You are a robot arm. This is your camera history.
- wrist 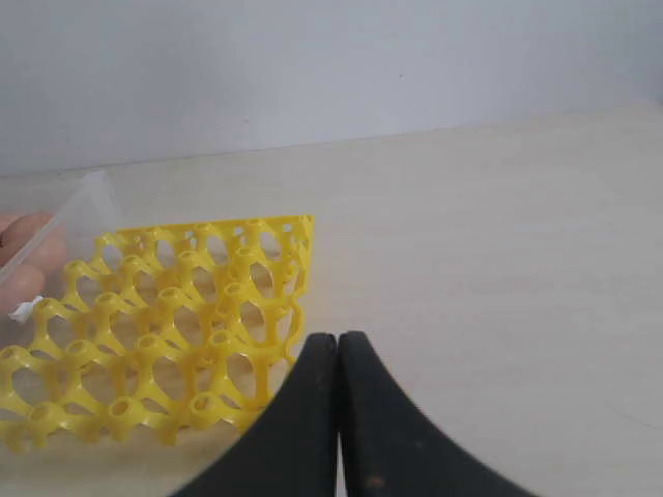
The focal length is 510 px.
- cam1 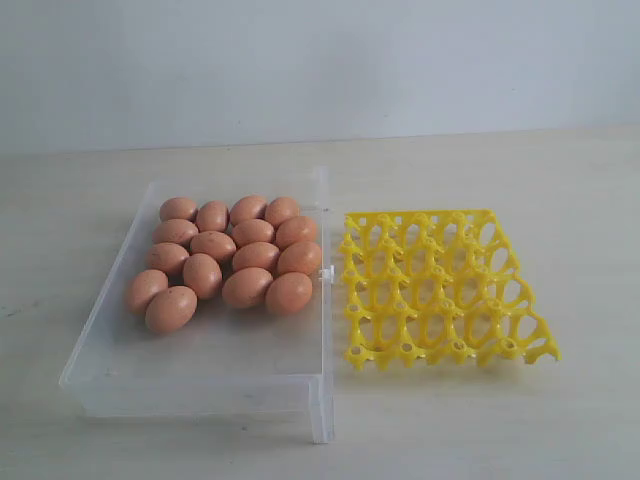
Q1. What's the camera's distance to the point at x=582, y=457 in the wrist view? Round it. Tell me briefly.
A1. 29 cm from the camera.

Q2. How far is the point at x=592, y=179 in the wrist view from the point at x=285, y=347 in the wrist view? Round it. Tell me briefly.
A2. ~39 cm

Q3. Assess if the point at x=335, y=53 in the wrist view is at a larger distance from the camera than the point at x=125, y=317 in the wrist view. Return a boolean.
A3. True

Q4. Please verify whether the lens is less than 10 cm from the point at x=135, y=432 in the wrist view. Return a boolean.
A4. False

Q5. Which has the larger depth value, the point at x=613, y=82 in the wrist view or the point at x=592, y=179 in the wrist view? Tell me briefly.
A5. It's the point at x=613, y=82 in the wrist view.

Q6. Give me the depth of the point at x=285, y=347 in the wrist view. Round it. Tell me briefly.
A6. Roughly 33 cm from the viewpoint.

